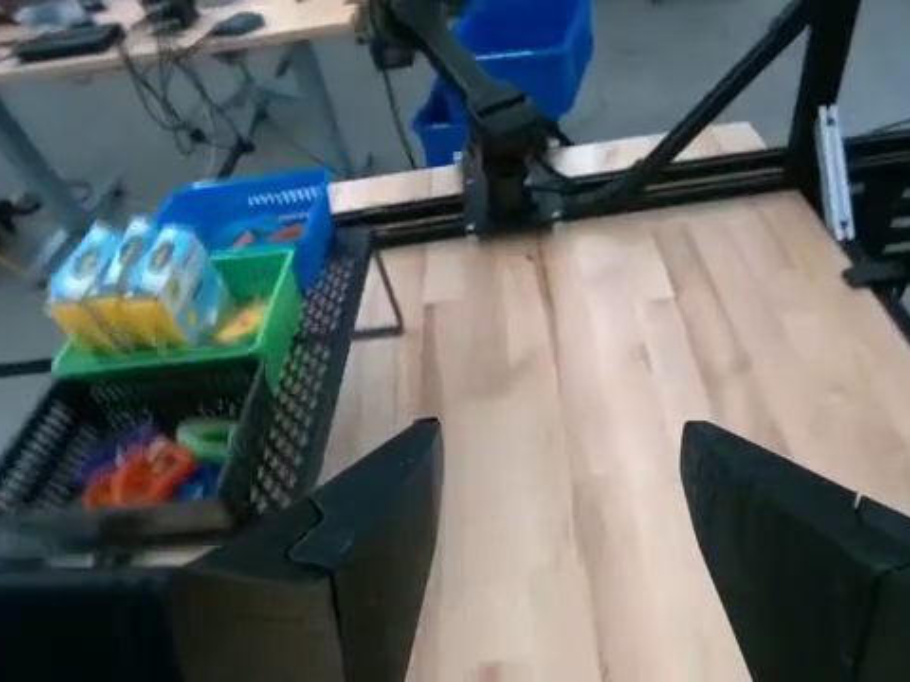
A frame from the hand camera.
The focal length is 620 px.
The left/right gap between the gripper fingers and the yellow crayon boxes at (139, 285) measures twenty-five centimetres left.
